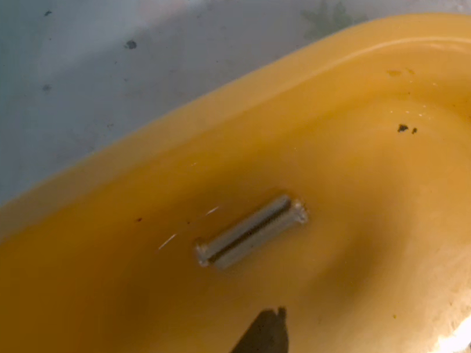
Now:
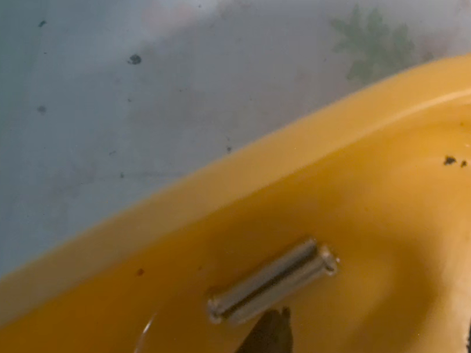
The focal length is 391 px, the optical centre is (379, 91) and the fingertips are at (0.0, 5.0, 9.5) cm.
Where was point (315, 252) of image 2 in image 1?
[288, 204]
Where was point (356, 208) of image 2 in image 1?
[324, 169]
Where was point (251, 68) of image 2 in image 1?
[233, 51]
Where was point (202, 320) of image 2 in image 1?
[192, 264]
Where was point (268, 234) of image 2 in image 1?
[246, 187]
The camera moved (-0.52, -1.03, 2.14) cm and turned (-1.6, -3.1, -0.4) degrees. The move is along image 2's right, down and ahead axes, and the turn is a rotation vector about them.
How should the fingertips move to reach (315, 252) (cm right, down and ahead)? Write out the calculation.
Match in image 1: (288, 204)
Lens distortion: small
With the camera's turn undone = (288, 204) rotated by (1.6, 3.1, 0.4) degrees = (310, 191)
Disparity in y = 191 - 252 = -61 px
Pixels from centre = 191 - 91 = 100 px
Depth = (focal length × move down - pixels from centre × move ahead) / disparity = (391 × (-1.03) - 100 × 2.14) / (-61) = (-402.73 - 214) / (-61) = -616.73 / (-61) = 10.1 cm
Right of the camera ≈ -1.6 cm
Down from the camera ≈ 3.9 cm
From the fingertips = (right, down, depth) - fingertips = (-1.6, 3.9, 10.1) - (0.0, 5.0, 9.5) = (-1.6, -1.1, 0.6) cm
Between the fingers? maybe
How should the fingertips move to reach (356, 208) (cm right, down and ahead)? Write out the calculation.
Match in image 1: (324, 169)
Lens distortion: small
With the camera's turn undone = (324, 169) rotated by (1.6, 3.1, 0.4) degrees = (345, 157)
Disparity in y = 157 - 208 = -51 px
Pixels from centre = 157 - 91 = 66 px
Depth = (focal length × move down - pixels from centre × move ahead) / disparity = (391 × (-1.03) - 66 × 2.14) / (-51) = (-402.73 - 141.24) / (-51) = -543.97 / (-51) = 10.7 cm
Right of the camera ≈ -0.6 cm
Down from the camera ≈ 3.0 cm
From the fingertips = (right, down, depth) - fingertips = (-0.6, 3.0, 10.7) - (0.0, 5.0, 9.5) = (-0.6, -2.0, 1.2) cm
Between the fingers? no
